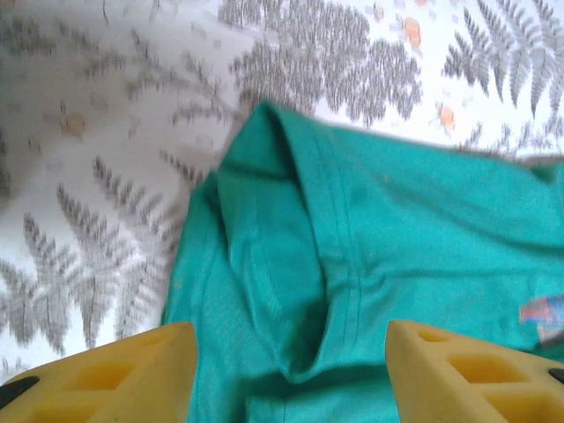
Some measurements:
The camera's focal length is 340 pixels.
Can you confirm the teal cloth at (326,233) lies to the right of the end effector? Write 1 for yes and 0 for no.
1
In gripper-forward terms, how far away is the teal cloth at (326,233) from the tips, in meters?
0.087 m
